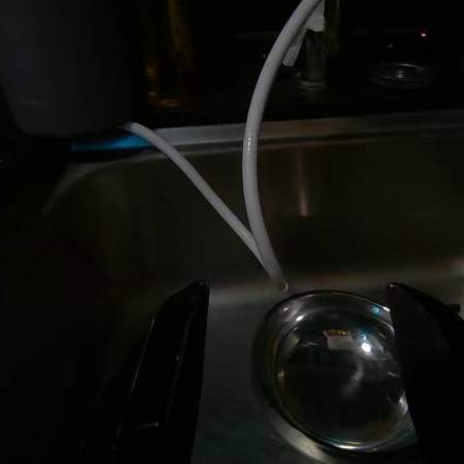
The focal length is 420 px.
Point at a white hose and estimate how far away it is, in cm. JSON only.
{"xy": [260, 95], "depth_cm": 30.2}
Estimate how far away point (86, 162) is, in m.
0.385
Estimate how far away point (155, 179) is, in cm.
40.5
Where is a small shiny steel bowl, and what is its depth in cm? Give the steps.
Location: (323, 351)
Opposite edges: (311, 293), (346, 456)
Apparent size = sqrt((346 - 311)^2 + (456 - 293)^2) = 167 px
True size: about 15.0 cm
Distance = focal length * true size / apparent size = 420 * 15.0 / 167 = 37.7 cm
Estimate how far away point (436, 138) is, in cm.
42.8
